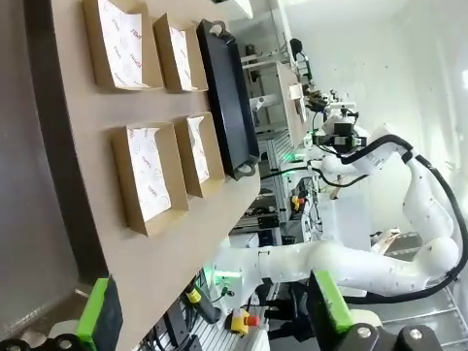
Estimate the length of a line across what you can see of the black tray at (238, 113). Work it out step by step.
Real span ~ 41.1 cm
Edges: (213, 23), (243, 175)
Span in pixels = sqrt((243 - 213)**2 + (175 - 23)**2) = 155 px
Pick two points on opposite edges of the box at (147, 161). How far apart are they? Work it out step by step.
Real span ~ 15.2 cm
Edges: (140, 124), (161, 230)
Span in pixels = sqrt((161 - 140)**2 + (230 - 124)**2) = 108 px
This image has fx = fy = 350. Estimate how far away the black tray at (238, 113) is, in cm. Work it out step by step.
Distance from the camera = focal length * real span / span in pixels = 350 * 41.1 / 155 = 92.8 cm
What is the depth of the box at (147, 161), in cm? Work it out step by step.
Distance from the camera = focal length * real span / span in pixels = 350 * 15.2 / 108 = 49.3 cm
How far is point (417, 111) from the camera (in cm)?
394.1
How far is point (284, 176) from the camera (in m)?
2.479
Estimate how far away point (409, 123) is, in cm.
402.4
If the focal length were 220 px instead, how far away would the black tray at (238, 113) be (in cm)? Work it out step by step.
Distance from the camera = focal length * real span / span in pixels = 220 * 41.1 / 155 = 58.3 cm
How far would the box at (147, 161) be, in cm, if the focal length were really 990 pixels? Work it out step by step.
Distance from the camera = focal length * real span / span in pixels = 990 * 15.2 / 108 = 139.3 cm
